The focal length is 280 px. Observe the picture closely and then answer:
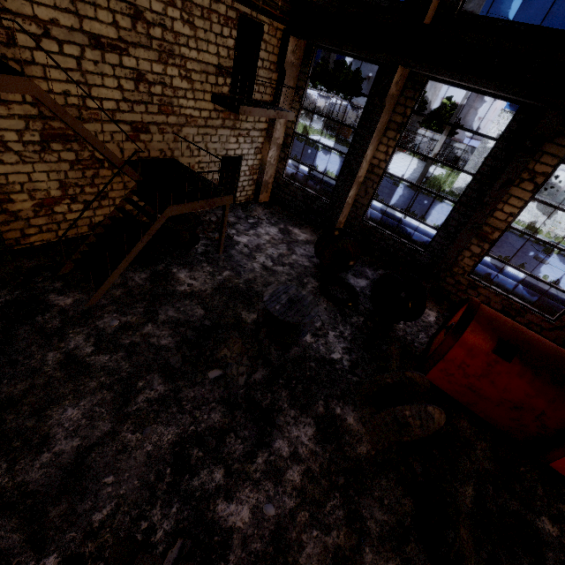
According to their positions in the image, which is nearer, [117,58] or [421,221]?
[117,58]

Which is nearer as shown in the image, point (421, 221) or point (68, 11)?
point (68, 11)

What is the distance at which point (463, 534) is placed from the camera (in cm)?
490

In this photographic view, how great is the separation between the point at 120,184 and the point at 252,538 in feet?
31.2

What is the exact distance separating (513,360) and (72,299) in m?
10.4

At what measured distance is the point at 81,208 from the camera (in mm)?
8352

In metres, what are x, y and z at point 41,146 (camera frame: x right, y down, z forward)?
(-5.88, -3.30, 6.88)

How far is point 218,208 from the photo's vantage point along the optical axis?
41.2 feet

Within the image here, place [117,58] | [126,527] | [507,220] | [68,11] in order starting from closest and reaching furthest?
[126,527] < [68,11] < [117,58] < [507,220]

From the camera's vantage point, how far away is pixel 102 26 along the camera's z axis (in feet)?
21.5

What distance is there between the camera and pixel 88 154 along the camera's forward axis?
7.73m

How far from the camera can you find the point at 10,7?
17.7ft

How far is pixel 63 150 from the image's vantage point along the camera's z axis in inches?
285

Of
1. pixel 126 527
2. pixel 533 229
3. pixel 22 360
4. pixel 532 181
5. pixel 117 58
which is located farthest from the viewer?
pixel 533 229

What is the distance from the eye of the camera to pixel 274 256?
1068 centimetres

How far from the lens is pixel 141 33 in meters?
7.17

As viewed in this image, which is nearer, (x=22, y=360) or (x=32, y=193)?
(x=22, y=360)

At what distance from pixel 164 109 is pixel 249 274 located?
564 cm

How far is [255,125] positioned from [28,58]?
7.40 metres

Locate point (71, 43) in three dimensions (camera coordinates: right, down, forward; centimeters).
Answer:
(-470, -534, 631)

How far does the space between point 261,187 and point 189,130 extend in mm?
4645

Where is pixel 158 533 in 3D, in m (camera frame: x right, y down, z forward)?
(-1.79, 3.62, 4.07)

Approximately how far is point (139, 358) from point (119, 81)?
279 inches
